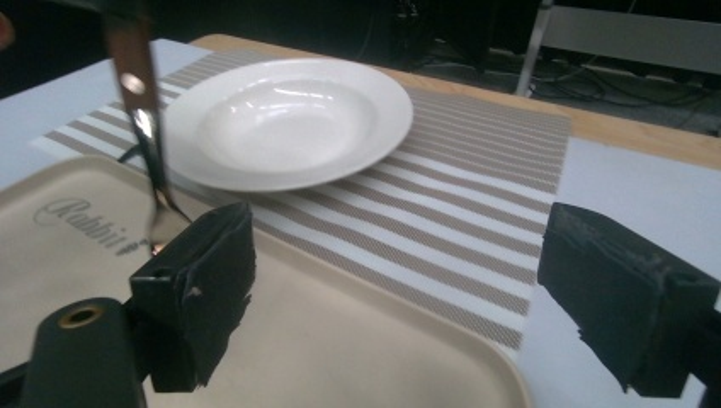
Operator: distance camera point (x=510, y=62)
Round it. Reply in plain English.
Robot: 1.96m or so.
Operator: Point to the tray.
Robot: (x=255, y=340)
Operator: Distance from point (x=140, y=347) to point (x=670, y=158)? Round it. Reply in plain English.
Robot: It comes to 0.43m.
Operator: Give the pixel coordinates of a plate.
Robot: (x=289, y=119)
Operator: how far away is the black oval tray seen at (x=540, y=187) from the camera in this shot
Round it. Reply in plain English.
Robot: I don't see any black oval tray in this image.
